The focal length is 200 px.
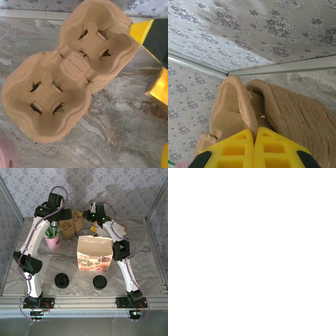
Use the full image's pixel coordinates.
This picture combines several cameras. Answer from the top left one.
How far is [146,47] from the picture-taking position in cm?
26.8

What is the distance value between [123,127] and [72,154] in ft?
0.380

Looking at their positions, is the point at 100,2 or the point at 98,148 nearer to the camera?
the point at 100,2

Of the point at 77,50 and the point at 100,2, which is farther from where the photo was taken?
the point at 77,50

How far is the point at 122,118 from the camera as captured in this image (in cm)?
42.4

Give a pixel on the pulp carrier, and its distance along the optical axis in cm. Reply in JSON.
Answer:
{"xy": [63, 84], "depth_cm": 29.9}

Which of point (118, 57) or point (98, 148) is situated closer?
point (118, 57)

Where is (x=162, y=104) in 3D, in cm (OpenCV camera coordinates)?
(16.2, 4.3, 42.7)

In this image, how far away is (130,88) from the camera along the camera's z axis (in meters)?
0.446

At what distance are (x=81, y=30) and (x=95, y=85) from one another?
0.296 feet

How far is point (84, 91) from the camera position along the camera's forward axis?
28.2cm

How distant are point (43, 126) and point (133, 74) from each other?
10.14 inches

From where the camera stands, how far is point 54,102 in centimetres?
31.0

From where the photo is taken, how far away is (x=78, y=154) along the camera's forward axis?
1.272 feet

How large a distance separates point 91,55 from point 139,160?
23.4 centimetres

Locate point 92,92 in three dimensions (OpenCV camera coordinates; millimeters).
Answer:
(13, 13, 298)

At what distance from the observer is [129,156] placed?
40.6 cm

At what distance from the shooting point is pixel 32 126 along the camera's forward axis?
0.848 ft
